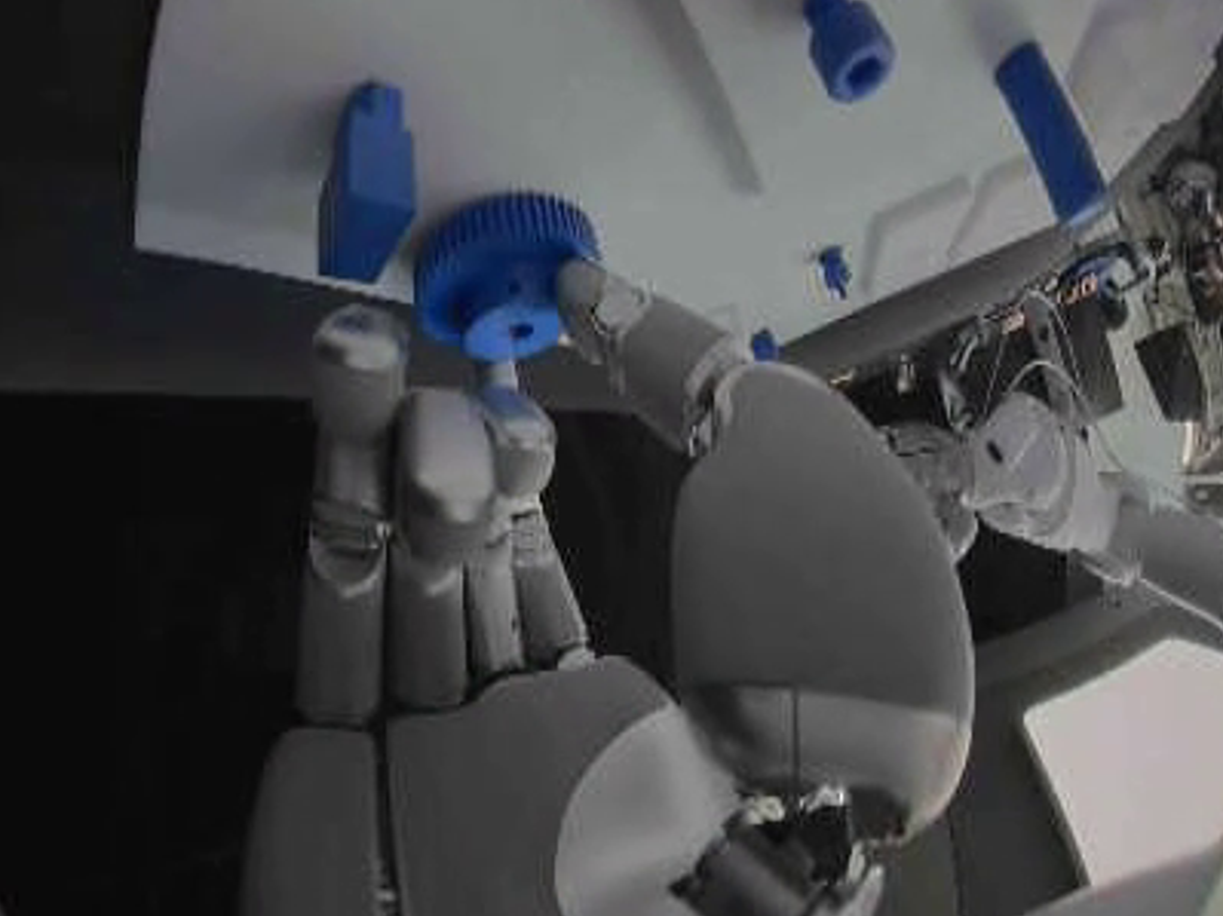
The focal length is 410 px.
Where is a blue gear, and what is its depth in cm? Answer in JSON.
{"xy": [476, 264], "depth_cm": 11.3}
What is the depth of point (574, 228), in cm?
11.6
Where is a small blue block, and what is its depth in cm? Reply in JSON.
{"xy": [369, 197], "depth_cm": 5.7}
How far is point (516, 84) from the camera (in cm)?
7.5
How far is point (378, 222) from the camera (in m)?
0.06
